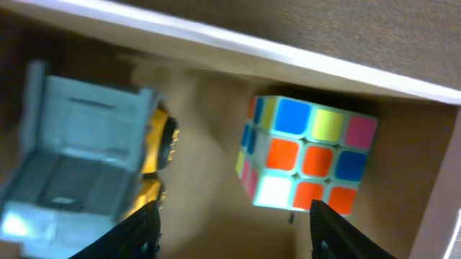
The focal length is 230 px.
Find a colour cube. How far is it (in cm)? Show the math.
Pixel: (307, 139)
Edges: (291, 209), (315, 103)
Apparent size = sqrt((315 - 291)^2 + (209 - 103)^2) = 109 px
Real size ≈ 5.5 cm
Depth = focal length * real size / apparent size = 230 * 5.5 / 109 = 11.6 cm
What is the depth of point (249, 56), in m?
0.068
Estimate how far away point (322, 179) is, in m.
0.120
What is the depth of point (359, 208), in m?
0.126
